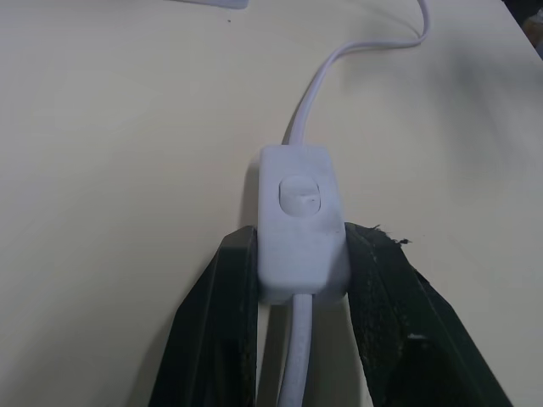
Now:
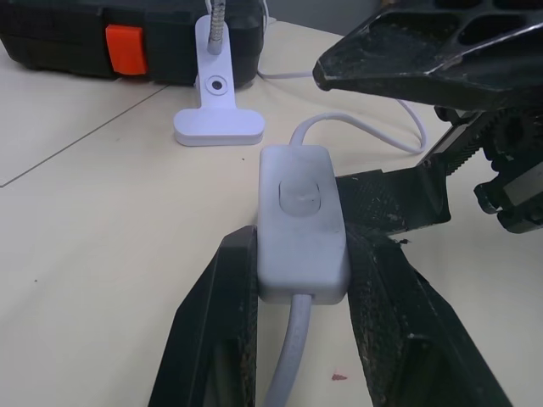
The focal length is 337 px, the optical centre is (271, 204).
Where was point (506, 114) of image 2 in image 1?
out of view
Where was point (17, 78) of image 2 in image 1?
out of view
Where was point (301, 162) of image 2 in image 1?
moved
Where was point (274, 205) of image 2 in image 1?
moved
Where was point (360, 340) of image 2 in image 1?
on the gripper
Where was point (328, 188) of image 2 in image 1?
moved
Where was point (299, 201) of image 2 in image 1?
moved
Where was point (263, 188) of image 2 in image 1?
moved
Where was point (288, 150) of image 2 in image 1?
moved
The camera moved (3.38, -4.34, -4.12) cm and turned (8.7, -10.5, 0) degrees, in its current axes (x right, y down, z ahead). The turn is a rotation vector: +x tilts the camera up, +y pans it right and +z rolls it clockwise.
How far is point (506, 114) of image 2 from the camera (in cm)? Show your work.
In image 1: out of view, so can't triangulate
Depth ~ 11.2 cm
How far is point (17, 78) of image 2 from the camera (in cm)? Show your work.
In image 1: out of view, so can't triangulate
Depth ~ 30.1 cm
